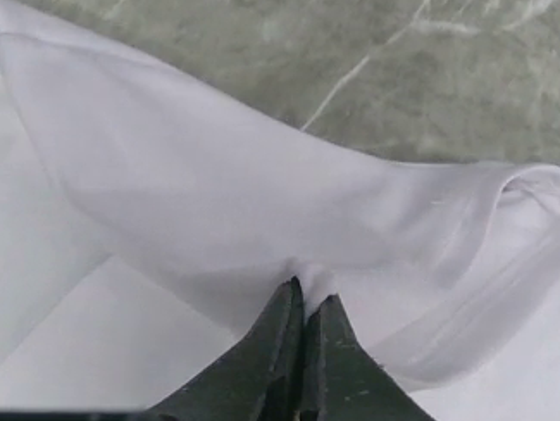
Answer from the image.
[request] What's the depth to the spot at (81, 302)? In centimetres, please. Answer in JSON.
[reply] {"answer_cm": 22.7}
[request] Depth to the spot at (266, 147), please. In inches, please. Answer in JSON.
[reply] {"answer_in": 8.9}
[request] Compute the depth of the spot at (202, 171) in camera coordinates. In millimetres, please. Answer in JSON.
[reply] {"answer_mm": 220}
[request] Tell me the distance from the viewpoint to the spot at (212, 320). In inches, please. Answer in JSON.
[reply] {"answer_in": 9.2}
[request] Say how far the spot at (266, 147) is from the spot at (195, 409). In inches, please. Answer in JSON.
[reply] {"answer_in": 6.0}
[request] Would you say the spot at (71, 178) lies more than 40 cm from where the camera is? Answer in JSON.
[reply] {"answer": false}
